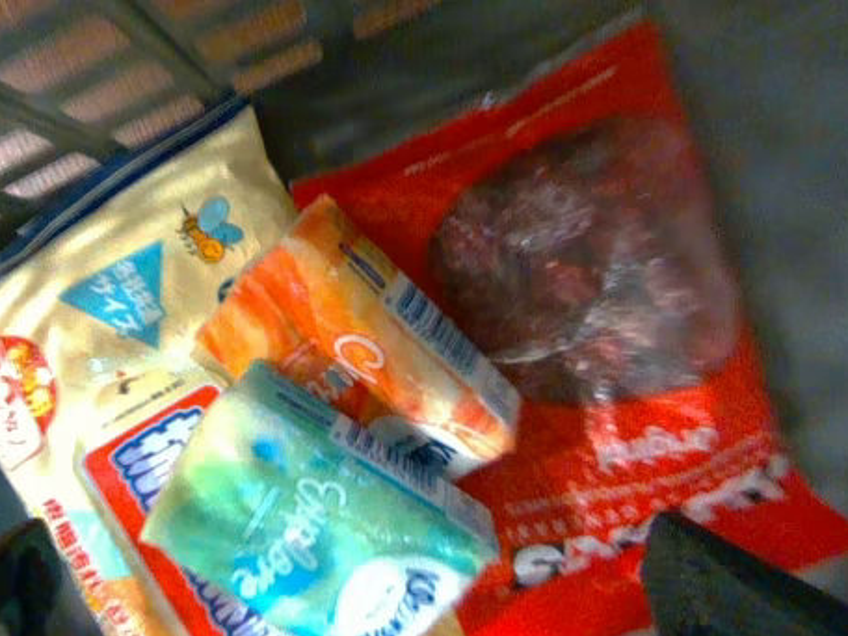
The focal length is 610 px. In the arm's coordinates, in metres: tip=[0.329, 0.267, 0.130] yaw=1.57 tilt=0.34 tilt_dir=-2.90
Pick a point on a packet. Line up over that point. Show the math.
Packet: pixel (322, 527)
Spot straight below the gripper: (368, 455)
Error right in the picture ≈ -0.010 m
Error up in the picture ≈ -0.018 m
Picture right, in the arm's axes = (cos(yaw), sin(yaw)) = (cos(1.57), sin(1.57)) = (0.001, 1.000)
Picture up, in the arm's axes = (-sin(yaw), cos(yaw)) = (-1.000, 0.001)
Move = error right · picture right + error up · picture up = -0.010 · (0.001, 1.000) + (-0.018) · (-1.000, 0.001) = (0.018, -0.010) m
New position = tip + move = (0.329, 0.267) + (0.018, -0.010) = (0.347, 0.257) m
Length of the move = √(0.018² + (-0.010)²) = 0.021 m
Lined up before moving (within 0.02 m)? 0.021 ≥ 0.02, so no
